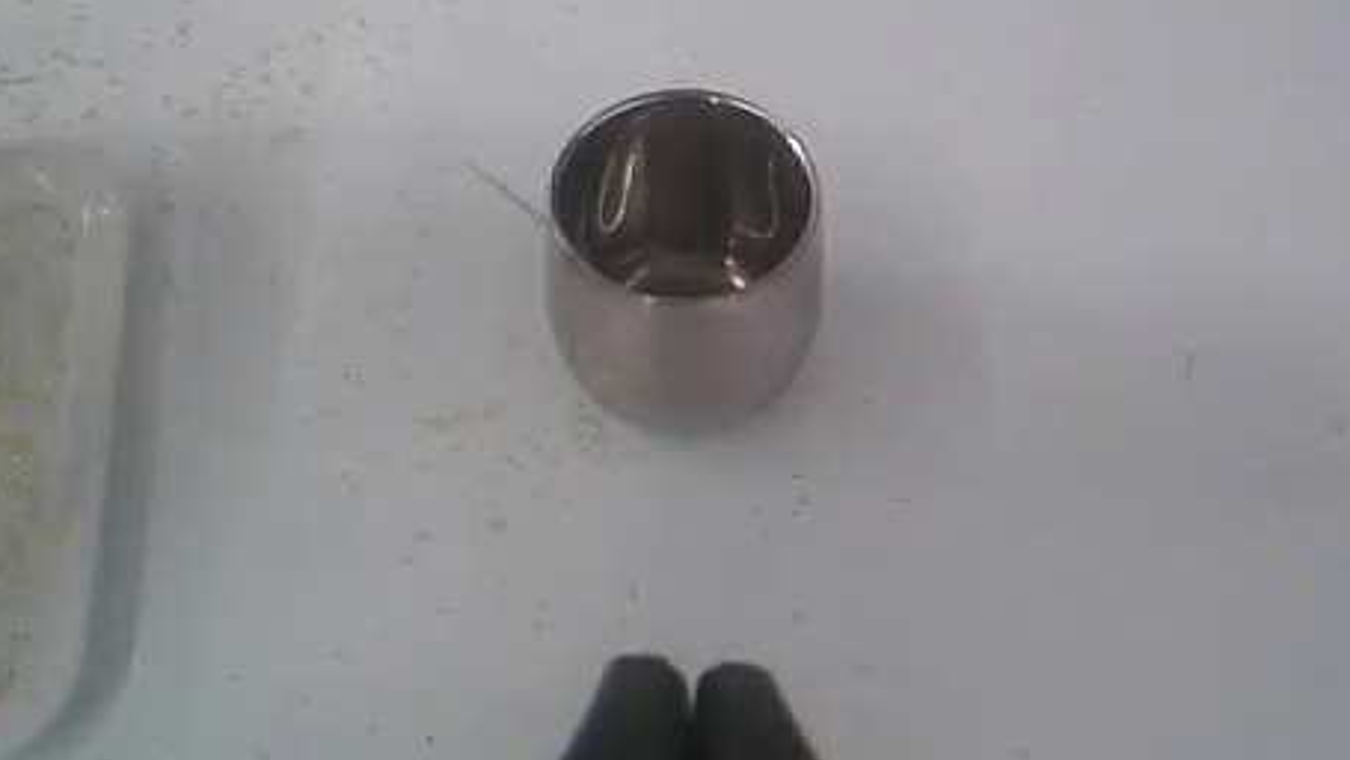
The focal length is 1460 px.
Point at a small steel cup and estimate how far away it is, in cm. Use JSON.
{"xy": [686, 197], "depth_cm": 40.5}
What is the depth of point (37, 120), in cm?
48.1
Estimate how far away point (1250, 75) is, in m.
0.482
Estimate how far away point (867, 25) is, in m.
0.496
